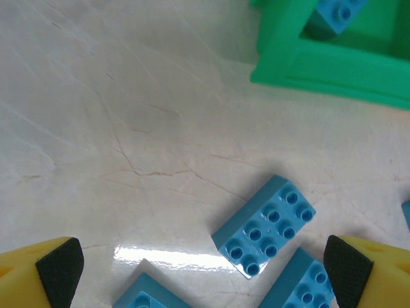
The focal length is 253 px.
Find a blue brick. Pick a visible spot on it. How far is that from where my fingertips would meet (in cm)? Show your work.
Where the fingertips would meet: pixel (203, 249), depth ≈ 9.3 cm
Blue brick: pixel (264, 224), depth ≈ 15.9 cm
Ahead = object depth − fingertip depth = 15.9 − 9.3 = 6.6 cm
Right of the fingertips ≈ 3.9 cm
Down from the fingertips ≈ 0.9 cm
Distance = √(ahead² + right² + down²) = √(6.6² + 3.9² + 0.9²) = 7.7 cm
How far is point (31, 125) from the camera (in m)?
0.145
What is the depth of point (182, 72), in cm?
15.7
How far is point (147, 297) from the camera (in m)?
0.151
